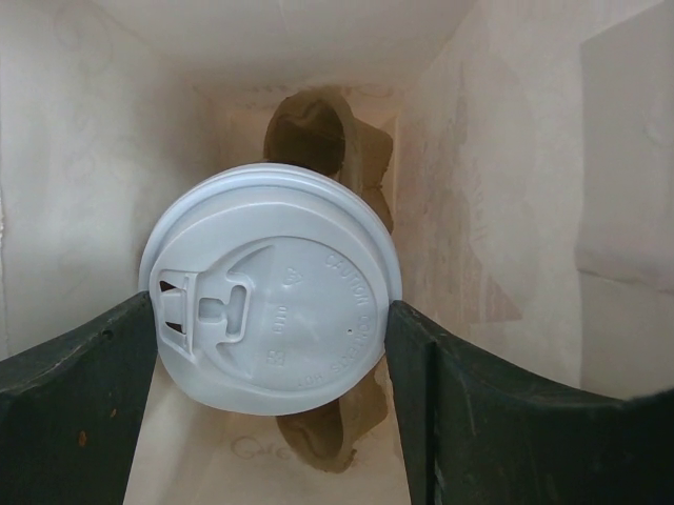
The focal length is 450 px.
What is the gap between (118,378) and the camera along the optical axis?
107 mm

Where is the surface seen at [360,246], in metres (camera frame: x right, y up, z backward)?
(0.006, 0.002, -0.132)

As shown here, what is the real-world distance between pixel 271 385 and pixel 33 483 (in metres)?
0.083

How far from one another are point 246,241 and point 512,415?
0.279 ft

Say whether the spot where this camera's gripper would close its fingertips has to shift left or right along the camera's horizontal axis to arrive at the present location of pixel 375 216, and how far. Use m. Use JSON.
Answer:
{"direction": "right", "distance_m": 0.033}

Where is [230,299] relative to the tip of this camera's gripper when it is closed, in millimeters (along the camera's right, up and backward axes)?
(-11, 3, 12)

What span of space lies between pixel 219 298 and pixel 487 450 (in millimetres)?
88

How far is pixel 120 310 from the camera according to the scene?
0.392ft

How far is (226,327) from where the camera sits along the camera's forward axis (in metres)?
0.139

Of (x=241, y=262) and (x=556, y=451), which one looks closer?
(x=556, y=451)

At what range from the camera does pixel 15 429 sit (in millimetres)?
66

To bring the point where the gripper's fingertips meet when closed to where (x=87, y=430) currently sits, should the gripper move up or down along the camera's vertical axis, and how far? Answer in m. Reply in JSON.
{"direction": "down", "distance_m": 0.021}

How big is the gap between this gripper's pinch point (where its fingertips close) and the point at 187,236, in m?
0.037

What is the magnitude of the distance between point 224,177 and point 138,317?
0.047 meters

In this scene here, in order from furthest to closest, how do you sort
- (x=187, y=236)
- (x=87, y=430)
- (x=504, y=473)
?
1. (x=187, y=236)
2. (x=87, y=430)
3. (x=504, y=473)

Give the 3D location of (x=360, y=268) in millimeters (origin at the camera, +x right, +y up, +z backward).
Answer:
(6, -5, -134)

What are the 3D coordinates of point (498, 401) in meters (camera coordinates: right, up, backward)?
(0.024, -0.022, -0.070)

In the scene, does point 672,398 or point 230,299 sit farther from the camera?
point 230,299

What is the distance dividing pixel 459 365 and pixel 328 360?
63mm

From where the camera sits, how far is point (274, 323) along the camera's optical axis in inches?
5.52

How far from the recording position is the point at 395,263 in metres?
0.140

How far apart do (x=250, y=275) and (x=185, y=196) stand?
3.0 centimetres

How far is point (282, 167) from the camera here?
0.131 meters

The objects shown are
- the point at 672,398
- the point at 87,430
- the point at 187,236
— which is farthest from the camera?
the point at 187,236

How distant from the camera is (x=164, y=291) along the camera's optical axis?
0.136 meters

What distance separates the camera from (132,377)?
116 millimetres

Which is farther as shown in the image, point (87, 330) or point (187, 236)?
point (187, 236)
